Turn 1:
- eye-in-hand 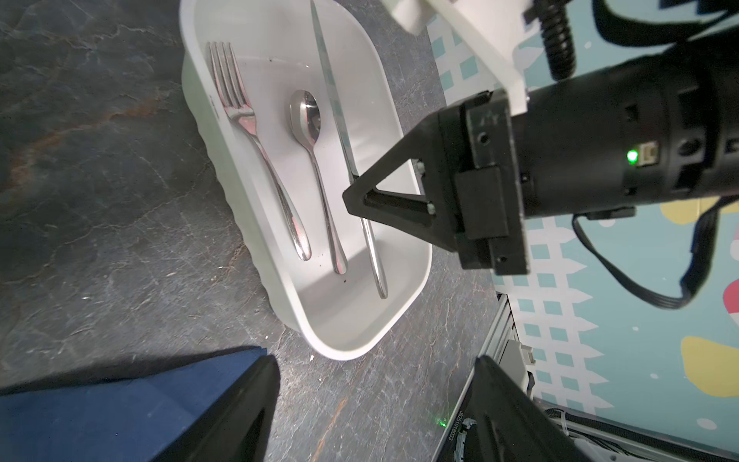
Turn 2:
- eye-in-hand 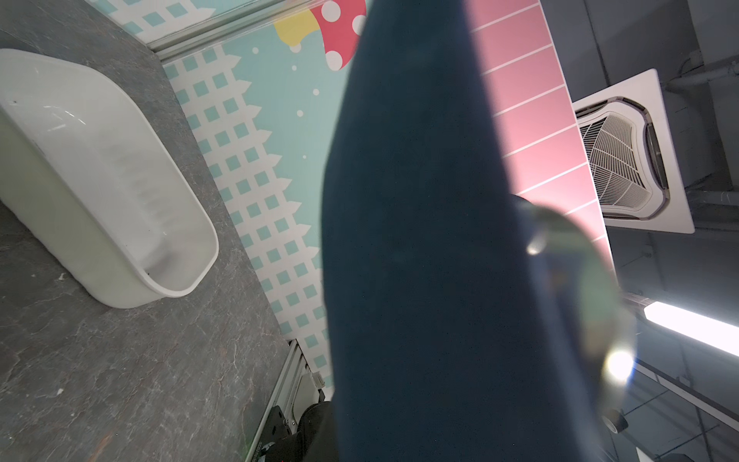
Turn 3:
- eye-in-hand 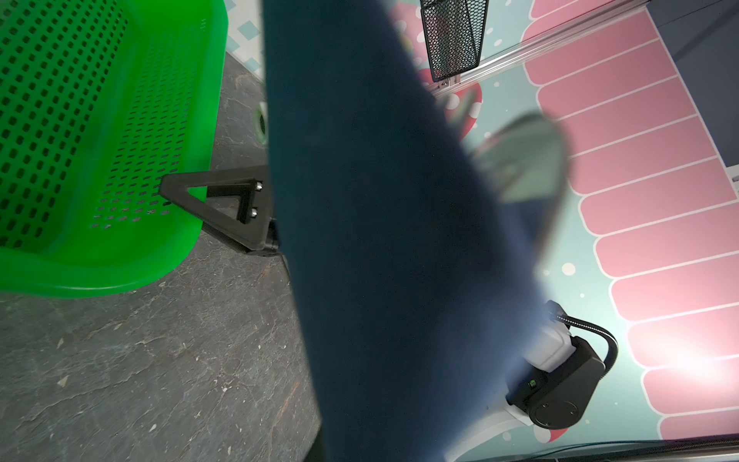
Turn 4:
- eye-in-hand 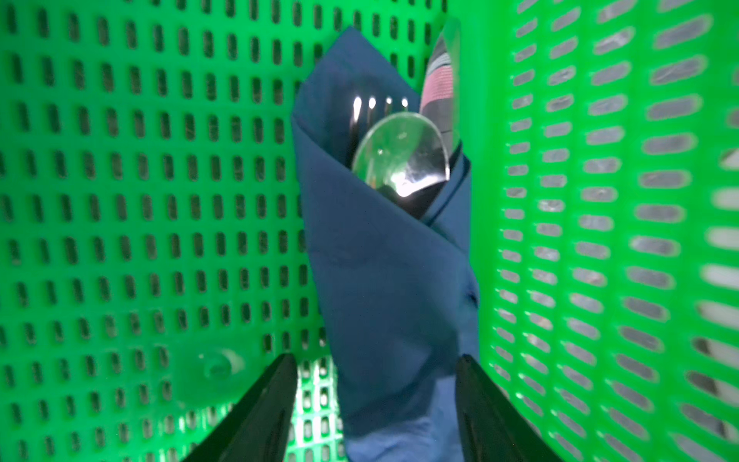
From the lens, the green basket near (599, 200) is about 7.1 cm away.
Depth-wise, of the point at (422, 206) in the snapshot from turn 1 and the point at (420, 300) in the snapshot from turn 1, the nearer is the point at (422, 206) in the snapshot from turn 1.
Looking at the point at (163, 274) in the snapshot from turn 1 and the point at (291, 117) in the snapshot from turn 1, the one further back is the point at (291, 117) in the snapshot from turn 1.
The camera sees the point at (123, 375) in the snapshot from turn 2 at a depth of 26.0 cm.
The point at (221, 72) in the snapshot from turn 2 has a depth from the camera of 63.0 cm.
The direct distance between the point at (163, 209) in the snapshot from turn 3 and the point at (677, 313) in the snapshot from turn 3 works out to 100.9 cm.
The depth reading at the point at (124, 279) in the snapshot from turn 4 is 8.2 cm.
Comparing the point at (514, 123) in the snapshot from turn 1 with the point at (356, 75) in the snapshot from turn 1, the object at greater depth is the point at (356, 75) in the snapshot from turn 1.
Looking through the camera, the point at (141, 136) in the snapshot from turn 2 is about 34.1 cm away.
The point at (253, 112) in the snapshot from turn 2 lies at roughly 64.3 cm from the camera.
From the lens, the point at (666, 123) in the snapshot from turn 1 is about 8.8 cm away.
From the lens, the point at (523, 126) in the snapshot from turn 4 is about 9.1 cm away.
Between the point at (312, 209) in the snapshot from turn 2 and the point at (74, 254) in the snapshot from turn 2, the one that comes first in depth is the point at (74, 254) in the snapshot from turn 2.
